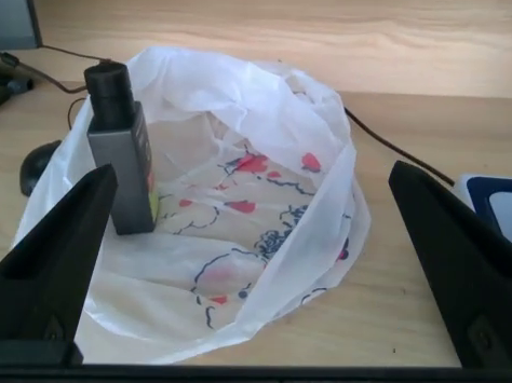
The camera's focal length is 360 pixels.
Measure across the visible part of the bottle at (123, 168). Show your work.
True size ≈ 14.2 cm
Edges: (103, 61), (136, 232)
Apparent size = √((136 - 103)² + (232 - 61)²) = 174 px
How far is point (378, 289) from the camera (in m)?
0.26
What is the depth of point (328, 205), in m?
0.28
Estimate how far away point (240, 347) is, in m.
0.23
